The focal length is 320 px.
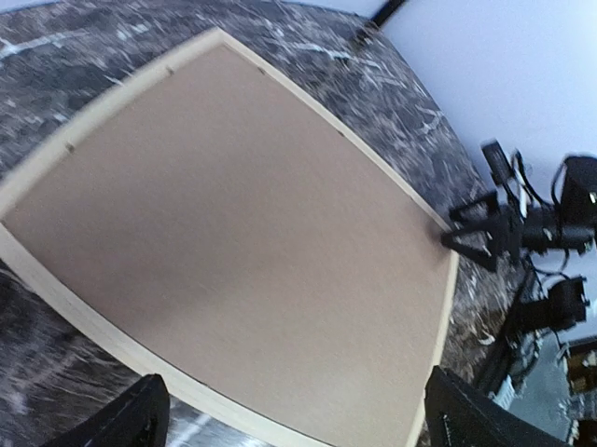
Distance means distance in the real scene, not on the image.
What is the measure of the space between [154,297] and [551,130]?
2.560 feet

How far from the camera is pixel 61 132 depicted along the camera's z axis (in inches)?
8.88

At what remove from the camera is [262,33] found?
0.419 metres

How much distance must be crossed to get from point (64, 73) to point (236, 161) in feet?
0.692

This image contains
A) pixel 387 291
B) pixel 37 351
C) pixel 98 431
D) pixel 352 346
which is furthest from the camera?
pixel 387 291

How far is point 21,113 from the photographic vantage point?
0.212m

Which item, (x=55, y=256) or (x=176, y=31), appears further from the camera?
(x=176, y=31)

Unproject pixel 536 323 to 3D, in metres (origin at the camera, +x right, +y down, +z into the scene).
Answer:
(0.457, 0.183, 0.452)

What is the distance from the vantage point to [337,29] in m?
0.541

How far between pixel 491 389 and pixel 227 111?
53.8cm

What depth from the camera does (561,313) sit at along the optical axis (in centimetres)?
39.9

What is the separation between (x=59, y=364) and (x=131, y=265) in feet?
0.313

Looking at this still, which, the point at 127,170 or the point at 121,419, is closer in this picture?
the point at 121,419

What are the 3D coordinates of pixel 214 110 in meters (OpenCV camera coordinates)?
(-0.076, -0.114, 0.299)

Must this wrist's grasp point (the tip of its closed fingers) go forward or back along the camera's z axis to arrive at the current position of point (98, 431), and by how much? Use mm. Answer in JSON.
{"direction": "back", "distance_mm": 37}

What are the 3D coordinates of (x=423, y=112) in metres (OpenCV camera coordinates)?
(0.268, -0.227, 0.578)

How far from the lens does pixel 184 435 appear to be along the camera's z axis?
0.645ft

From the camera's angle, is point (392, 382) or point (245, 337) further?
point (392, 382)

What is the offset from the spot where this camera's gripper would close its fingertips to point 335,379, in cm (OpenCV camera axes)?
(3.6, 7.8, 15.7)

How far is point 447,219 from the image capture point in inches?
18.55

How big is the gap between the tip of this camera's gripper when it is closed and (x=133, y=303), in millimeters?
163

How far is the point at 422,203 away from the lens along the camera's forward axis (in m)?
0.410

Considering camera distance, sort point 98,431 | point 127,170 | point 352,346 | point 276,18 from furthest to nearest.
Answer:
point 276,18 → point 352,346 → point 127,170 → point 98,431

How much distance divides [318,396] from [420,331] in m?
0.146

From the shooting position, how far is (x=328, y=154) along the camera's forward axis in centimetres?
34.9

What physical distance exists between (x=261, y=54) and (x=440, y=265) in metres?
0.371

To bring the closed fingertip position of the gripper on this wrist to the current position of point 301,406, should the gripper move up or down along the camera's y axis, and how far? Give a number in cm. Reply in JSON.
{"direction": "down", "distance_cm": 9.2}
